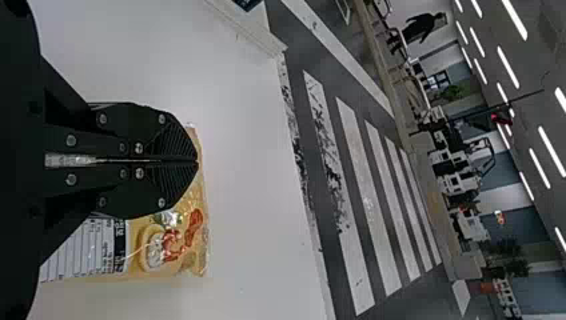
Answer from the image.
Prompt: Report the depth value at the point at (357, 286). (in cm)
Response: 234

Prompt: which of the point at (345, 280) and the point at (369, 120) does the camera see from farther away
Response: point at (369, 120)

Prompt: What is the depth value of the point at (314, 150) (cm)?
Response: 253

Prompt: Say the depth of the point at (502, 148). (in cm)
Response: 1230

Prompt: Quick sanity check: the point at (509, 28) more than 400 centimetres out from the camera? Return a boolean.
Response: True

